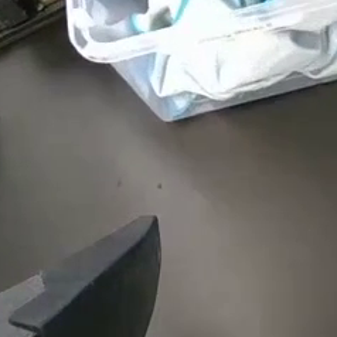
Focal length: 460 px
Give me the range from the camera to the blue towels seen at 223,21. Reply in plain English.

Along the camera's viewing axis, the blue towels seen at 223,21 is 34.0 cm out.

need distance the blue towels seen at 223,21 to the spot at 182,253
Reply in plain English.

The blue towels seen at 223,21 and the spot at 182,253 are 21.4 cm apart.

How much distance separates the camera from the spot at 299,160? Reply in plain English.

The camera is separated from the spot at 299,160 by 43.0 cm.

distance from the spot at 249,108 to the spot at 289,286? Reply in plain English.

As the crow flies, the spot at 249,108 to the spot at 289,286 is 18.3 cm.

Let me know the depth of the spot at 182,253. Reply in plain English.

In camera coordinates, the spot at 182,253 has a depth of 43.5 cm.

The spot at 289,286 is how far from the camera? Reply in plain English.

The spot at 289,286 lies at roughly 39.2 cm from the camera.

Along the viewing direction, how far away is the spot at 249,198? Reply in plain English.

The camera sees the spot at 249,198 at a depth of 43.3 cm.

